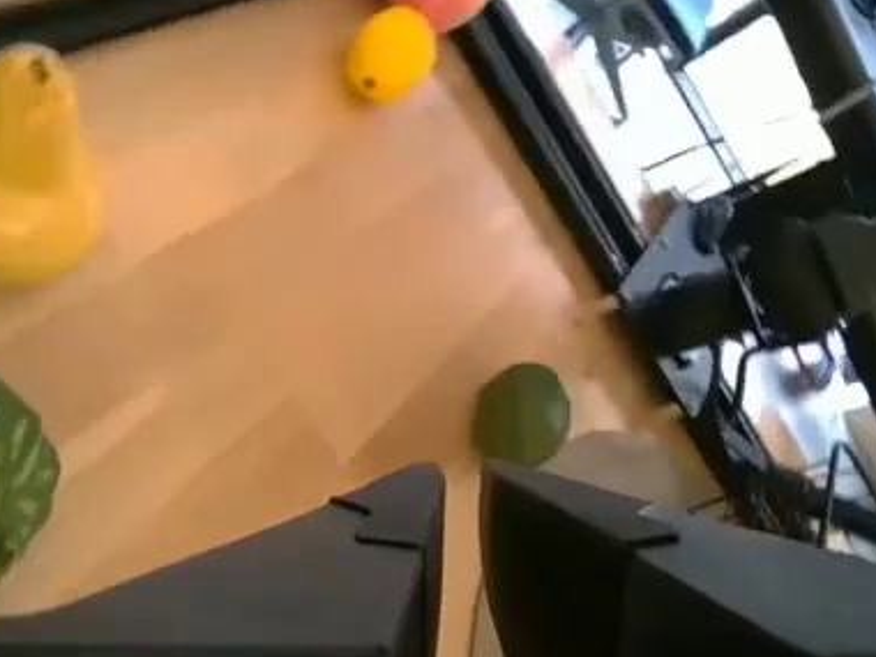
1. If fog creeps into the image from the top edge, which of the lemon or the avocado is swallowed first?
The lemon
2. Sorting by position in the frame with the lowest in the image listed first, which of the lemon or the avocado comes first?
The avocado
